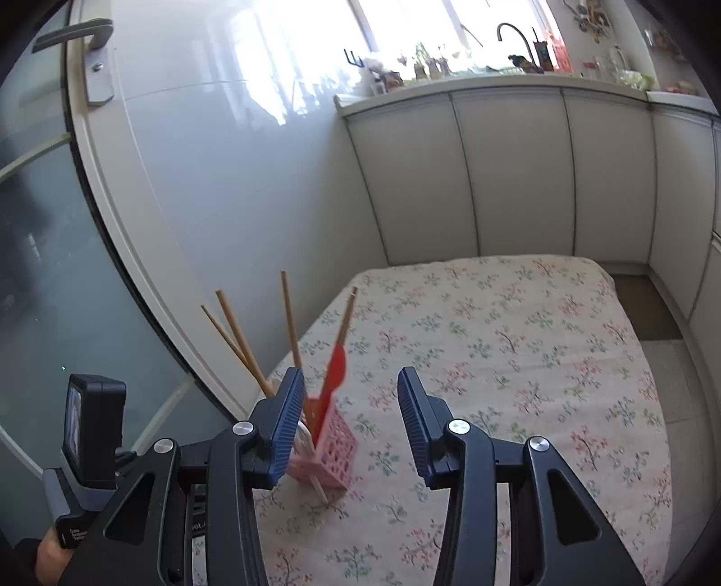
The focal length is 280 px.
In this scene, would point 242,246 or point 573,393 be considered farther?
point 242,246

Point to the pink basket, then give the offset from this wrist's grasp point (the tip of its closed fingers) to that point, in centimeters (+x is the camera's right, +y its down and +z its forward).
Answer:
(336, 451), offset (-1.8, 11.8, 13.3)

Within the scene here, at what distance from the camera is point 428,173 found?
90.2 cm

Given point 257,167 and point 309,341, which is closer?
point 309,341

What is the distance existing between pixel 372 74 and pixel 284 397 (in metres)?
1.62

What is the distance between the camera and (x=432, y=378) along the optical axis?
379 millimetres

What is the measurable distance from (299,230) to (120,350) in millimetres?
549

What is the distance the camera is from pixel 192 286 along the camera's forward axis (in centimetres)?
32.7

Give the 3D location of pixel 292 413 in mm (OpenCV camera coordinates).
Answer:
(-22, 39, 92)

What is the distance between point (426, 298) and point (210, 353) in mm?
398

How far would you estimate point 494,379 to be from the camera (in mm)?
338

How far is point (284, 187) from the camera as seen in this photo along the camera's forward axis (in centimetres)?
65.1

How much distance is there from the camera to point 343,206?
2.943ft

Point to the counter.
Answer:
(450, 84)

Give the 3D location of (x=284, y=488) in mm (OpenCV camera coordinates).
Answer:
(-86, 234, 288)

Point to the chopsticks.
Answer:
[289, 325]

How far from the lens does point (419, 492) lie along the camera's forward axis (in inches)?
9.70

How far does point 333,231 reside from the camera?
852 mm

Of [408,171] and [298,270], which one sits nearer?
[298,270]

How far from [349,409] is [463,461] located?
0.33m
